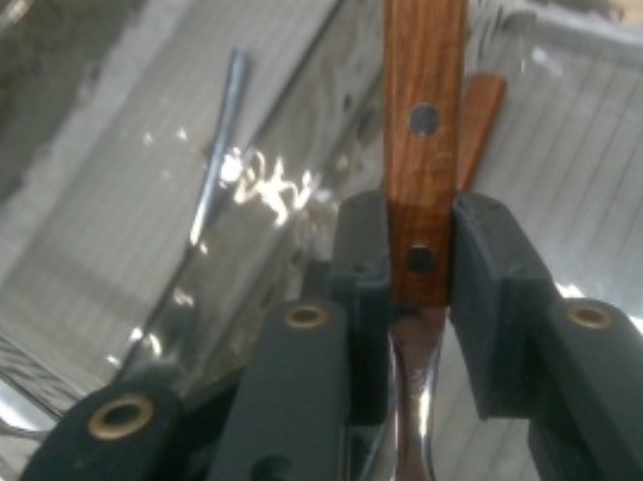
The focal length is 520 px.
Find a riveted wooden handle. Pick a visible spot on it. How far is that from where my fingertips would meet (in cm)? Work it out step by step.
Where the fingertips would meet: at (413, 237), depth: about 11.2 cm
Riveted wooden handle: at (422, 79), depth: about 8.1 cm
Ahead = object depth - fingertip depth = 8.1 - 11.2 = -3.1 cm
Right of the fingertips: about -0.1 cm
Down from the fingertips: about -2.7 cm
Distance = sqrt(ahead^2 + right^2 + down^2) = sqrt((-3.1)^2 + (-0.1)^2 + (-2.7)^2) = 4.1 cm
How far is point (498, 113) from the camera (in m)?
0.237
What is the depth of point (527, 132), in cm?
23.2
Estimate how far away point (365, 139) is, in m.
0.178
